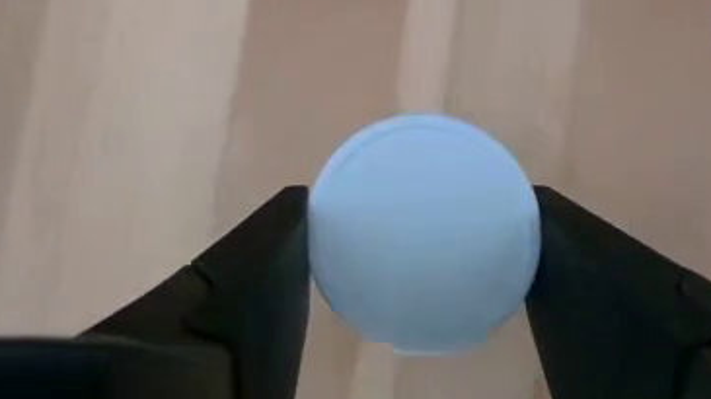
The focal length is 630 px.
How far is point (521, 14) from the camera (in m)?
0.17
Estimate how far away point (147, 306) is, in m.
0.07
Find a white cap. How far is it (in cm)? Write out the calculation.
Location: (423, 207)
Opposite edges: (423, 115), (423, 353)
Apparent span = 353 - 115 = 238 px
Actual span ~ 3.5 cm
Depth = focal length * actual span / apparent span = 630 * 3.5 / 238 = 9.3 cm
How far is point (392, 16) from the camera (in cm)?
17.7
